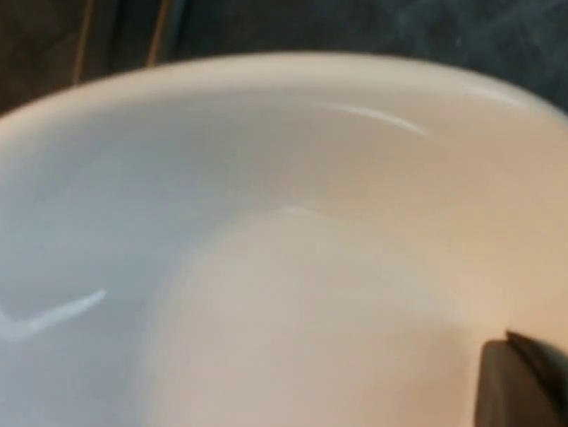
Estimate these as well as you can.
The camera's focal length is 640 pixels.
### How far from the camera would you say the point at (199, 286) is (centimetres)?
Its depth is about 11.2 centimetres.

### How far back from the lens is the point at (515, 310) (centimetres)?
About 9.7 centimetres from the camera.

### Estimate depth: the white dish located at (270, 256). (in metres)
The white dish located at (270, 256) sits about 0.109 metres away.

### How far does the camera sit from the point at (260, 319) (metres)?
The depth is 0.113 metres.

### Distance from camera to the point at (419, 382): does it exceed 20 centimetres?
Nope.

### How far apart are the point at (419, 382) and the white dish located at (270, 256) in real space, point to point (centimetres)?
About 3.5 centimetres, straight-line.

